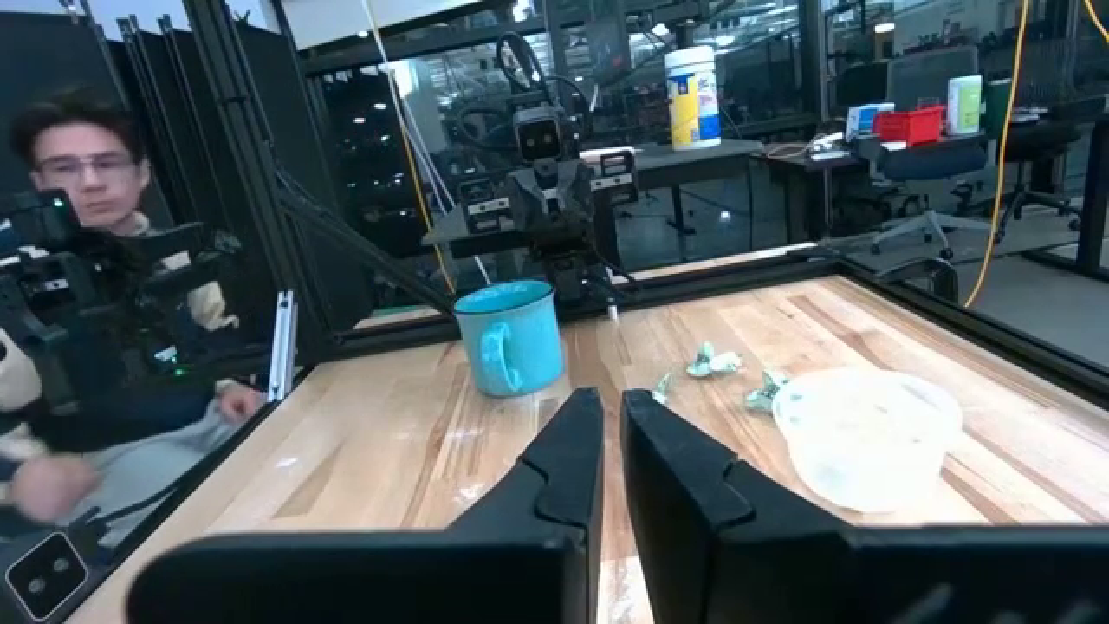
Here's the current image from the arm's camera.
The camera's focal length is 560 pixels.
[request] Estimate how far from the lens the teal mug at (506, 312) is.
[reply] 53.4 cm.
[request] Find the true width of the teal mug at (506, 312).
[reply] 9.6 cm.
